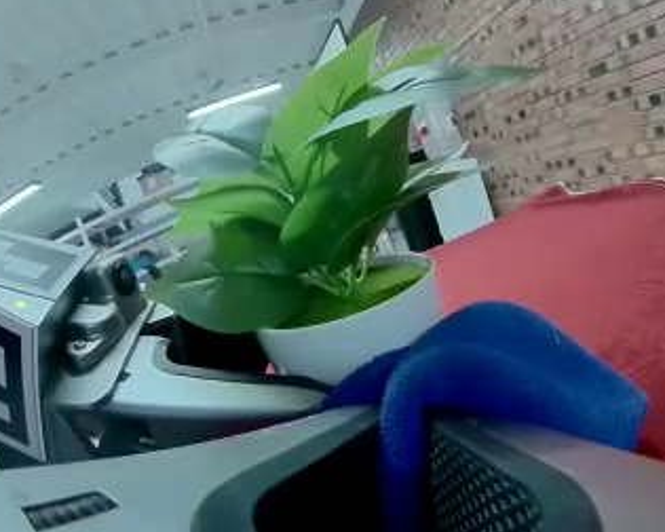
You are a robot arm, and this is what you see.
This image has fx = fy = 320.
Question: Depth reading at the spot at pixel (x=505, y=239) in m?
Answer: 0.43 m.

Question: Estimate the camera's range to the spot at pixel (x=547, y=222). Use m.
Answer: 0.41 m.

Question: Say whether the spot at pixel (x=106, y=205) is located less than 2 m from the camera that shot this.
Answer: No.

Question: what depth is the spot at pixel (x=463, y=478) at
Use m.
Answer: 0.09 m.

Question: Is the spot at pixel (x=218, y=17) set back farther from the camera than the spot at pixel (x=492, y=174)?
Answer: Yes.

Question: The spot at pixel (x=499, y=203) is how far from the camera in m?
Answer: 2.11 m.

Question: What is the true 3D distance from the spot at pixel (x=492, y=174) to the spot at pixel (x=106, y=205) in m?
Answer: 6.15 m.

